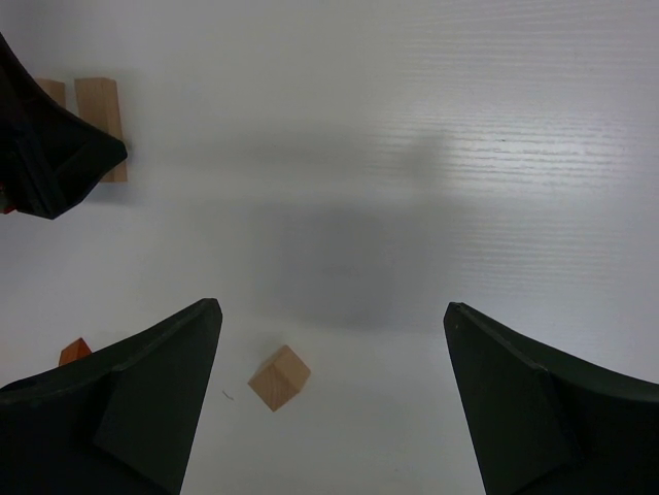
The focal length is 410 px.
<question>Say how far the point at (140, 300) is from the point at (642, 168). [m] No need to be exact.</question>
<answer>About 0.37 m apart.</answer>
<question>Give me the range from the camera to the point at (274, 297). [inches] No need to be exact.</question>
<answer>Looks like 12 in.</answer>
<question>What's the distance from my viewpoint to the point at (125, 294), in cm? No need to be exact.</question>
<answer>34 cm.</answer>
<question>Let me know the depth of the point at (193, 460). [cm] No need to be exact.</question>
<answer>About 36 cm.</answer>
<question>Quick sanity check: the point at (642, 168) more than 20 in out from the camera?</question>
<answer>No</answer>
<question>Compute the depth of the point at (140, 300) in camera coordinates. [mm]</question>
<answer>It's about 336 mm away.</answer>
